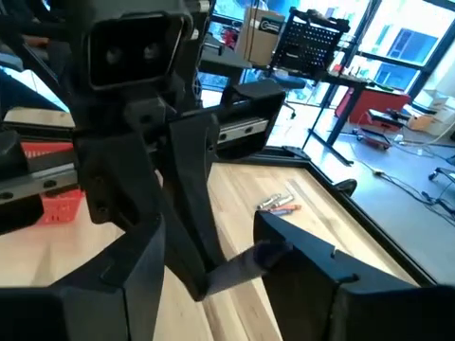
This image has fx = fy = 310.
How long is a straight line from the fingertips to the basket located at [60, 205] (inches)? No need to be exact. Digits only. 15
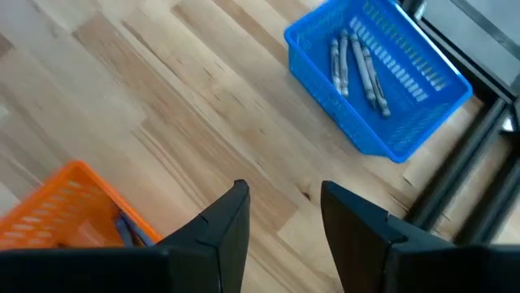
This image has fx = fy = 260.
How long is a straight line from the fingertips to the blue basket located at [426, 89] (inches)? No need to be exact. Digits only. 10
